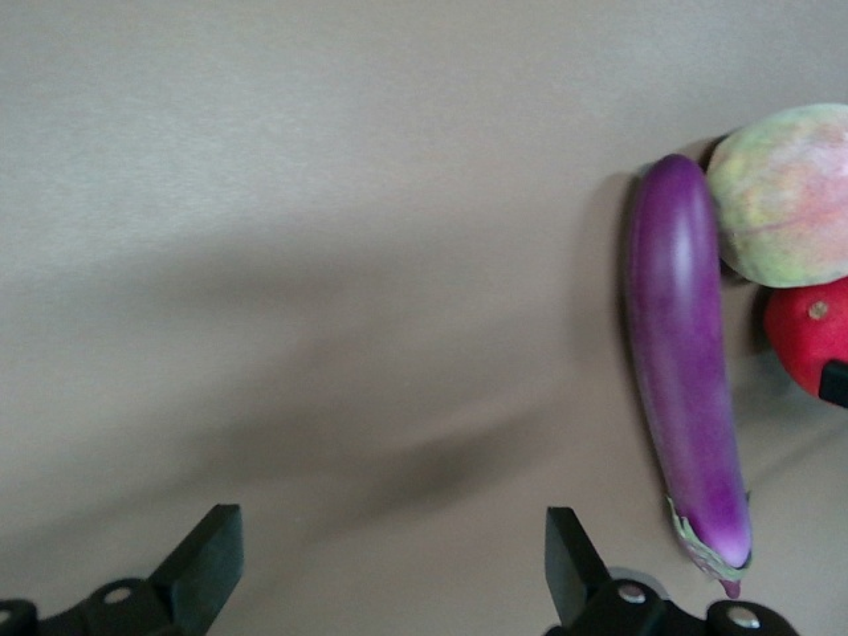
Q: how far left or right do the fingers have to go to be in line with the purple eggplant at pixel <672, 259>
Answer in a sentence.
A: I need to move sideways to line up with the purple eggplant at pixel <672, 259>, and the move is 11.4 centimeters to the right.
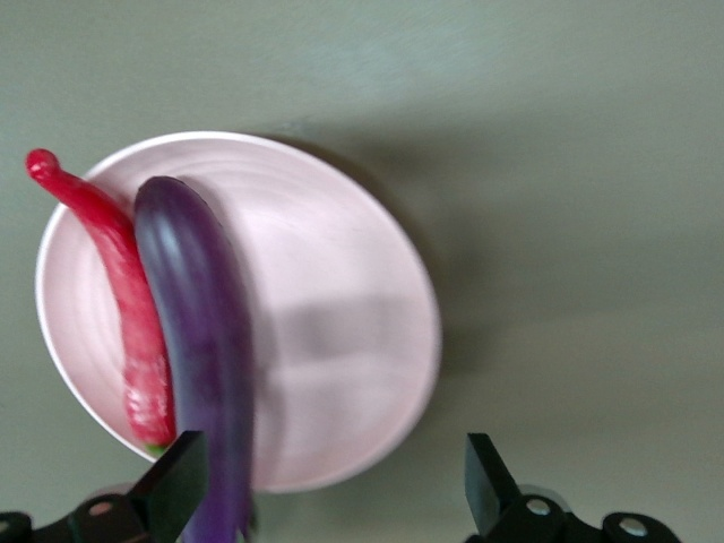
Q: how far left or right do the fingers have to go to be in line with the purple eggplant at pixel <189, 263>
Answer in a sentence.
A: I need to move sideways to line up with the purple eggplant at pixel <189, 263>, and the move is 6.3 centimeters to the left.
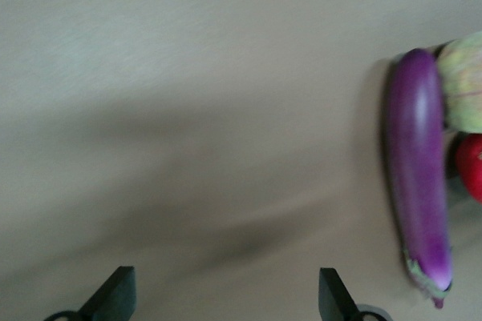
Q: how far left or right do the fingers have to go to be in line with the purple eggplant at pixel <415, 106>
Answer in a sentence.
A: I need to move sideways to line up with the purple eggplant at pixel <415, 106>, and the move is 13.3 centimeters to the right.
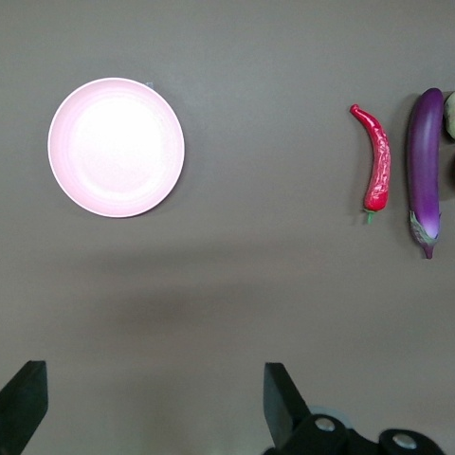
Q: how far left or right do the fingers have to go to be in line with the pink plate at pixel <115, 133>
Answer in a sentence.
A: I need to move sideways to line up with the pink plate at pixel <115, 133>, and the move is 8.6 centimeters to the left.
